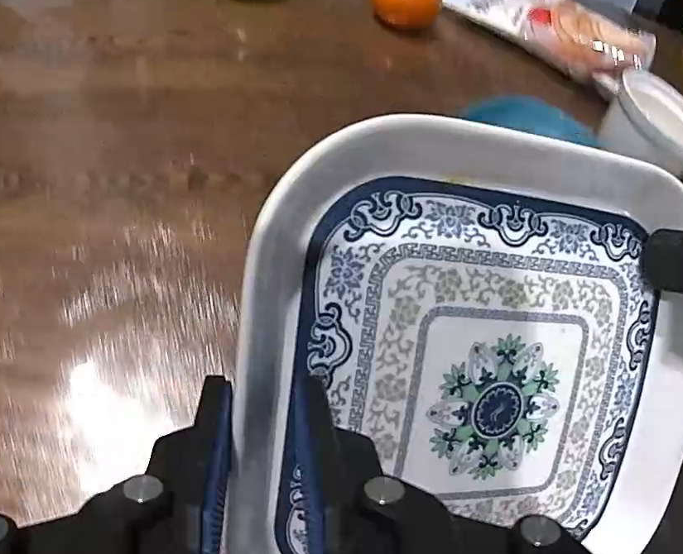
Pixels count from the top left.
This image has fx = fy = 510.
A string stretched from the surface at [196, 448] to the surface at [219, 467] would measure 6 millimeters.
The camera sees the surface at [333, 508] at a depth of 77 millimeters.
Out of the surface at [549, 386] and the surface at [196, 448], closest to the camera is the surface at [196, 448].
The camera sees the surface at [36, 374] at a depth of 191 millimeters.
A string stretched from the surface at [36, 374] to the surface at [48, 38] would measure 291 millimeters.
Compared with the surface at [219, 467], the surface at [48, 38] is farther from the lens by 238 millimeters.
The camera's distance to the surface at [272, 427] comes out to 126 millimeters.
The estimated distance from the surface at [549, 386] to the surface at [333, 508] is 91 millimeters.
